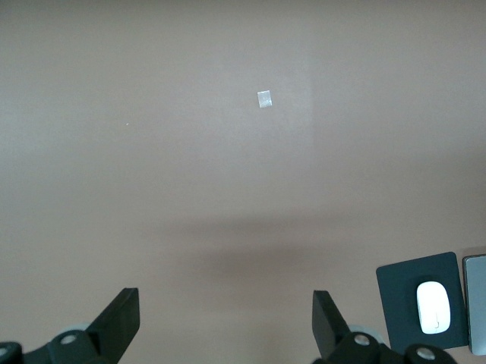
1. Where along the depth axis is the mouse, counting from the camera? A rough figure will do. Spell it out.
Twenty-three inches
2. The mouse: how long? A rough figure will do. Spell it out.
Four inches
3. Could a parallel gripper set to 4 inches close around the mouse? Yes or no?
Yes
